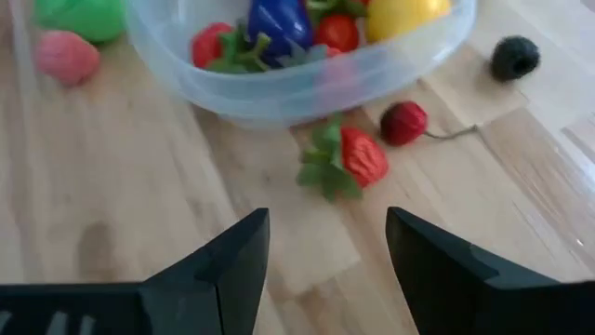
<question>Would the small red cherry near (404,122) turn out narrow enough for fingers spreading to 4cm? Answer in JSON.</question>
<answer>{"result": true}</answer>
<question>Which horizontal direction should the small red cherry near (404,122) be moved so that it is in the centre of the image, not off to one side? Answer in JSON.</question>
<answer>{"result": "left"}</answer>
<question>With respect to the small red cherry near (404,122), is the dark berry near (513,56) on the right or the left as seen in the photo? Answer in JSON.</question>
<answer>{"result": "right"}</answer>
